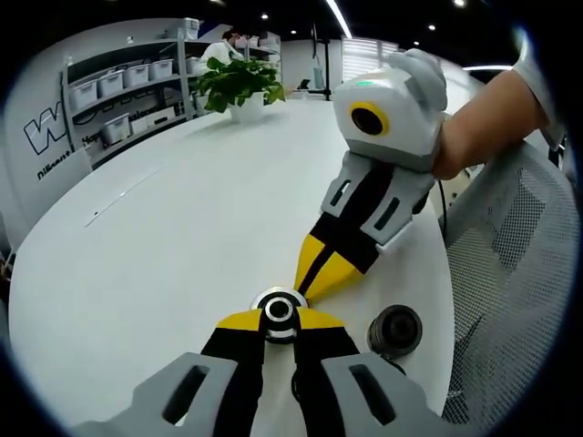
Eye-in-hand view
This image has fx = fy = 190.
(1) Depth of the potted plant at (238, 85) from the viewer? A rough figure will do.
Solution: Looking through the camera, the potted plant at (238, 85) is about 0.56 m away.
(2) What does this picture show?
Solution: Yellow-tipped gripper fingers are around a round metal part on a white table, with a second hand-held gripper reaching in beside them.
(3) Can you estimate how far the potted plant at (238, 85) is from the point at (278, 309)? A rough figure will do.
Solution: The estimated distance from the potted plant at (238, 85) to the point at (278, 309) is 0.74 m.
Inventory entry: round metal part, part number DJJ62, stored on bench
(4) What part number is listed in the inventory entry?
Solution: DJJ62
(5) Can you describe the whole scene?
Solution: A wide-angle view looks across a long white table where two grippers with yellow tips meet at a round metal part, with a dark round part lying nearby. A person's hand holds one of the grippers on the right, next to a grey mesh chair. Farther back there are a leafy green plant in a white pot, shelves with bins and a bright window with blinds.
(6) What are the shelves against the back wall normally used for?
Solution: They are used for storing and organizing things.
